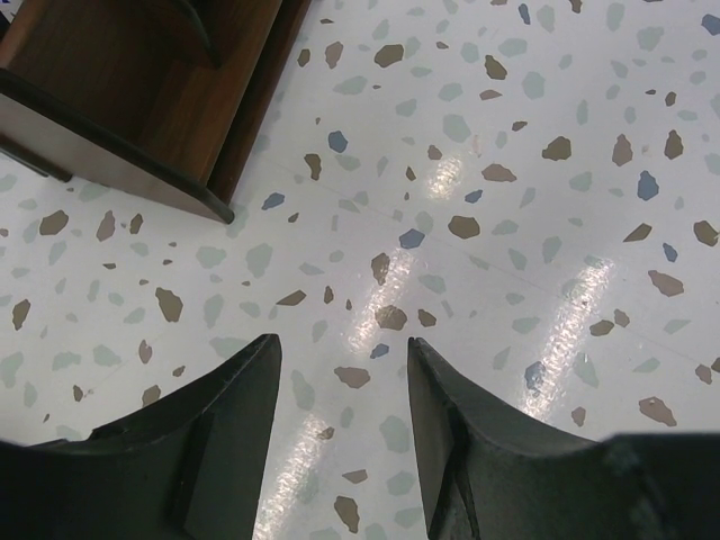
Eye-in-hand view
<question>How far does point [287, 387] lie from the point of view of this shot? Measure in centimetres. Round it. Say it as you would aloud.</question>
<answer>twenty-six centimetres</answer>
<question>How far back from the lens is point [362, 227]? Measure in centimetres. Round it. Say it as you would aloud.</question>
<answer>twenty-seven centimetres</answer>
<question>Tell me which of point [466, 462] and point [219, 98] sits nearer to the lens.</question>
<answer>point [466, 462]</answer>
<question>Is the camera more than 60 centimetres away from point [439, 169]? Answer yes or no.</question>
<answer>no</answer>
<question>Measure the straight-line distance from point [362, 227] to point [466, 462]. Measure in centimetres. Round it. Say it as you would aloud.</question>
<answer>twenty-one centimetres</answer>
<question>What's the z-distance of point [294, 519] from the camera? Measure in centimetres. Round it. Say it as you would aloud.</question>
<answer>twenty-four centimetres</answer>
